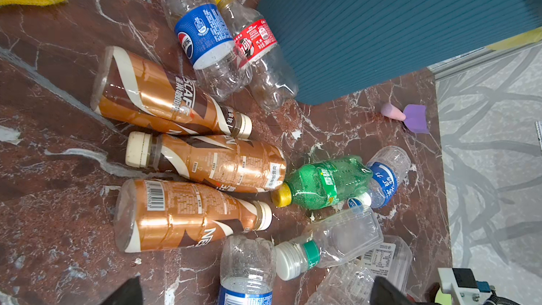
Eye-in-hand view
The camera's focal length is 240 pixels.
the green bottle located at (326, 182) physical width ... 5.7 cm.
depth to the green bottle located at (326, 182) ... 33.1 cm.
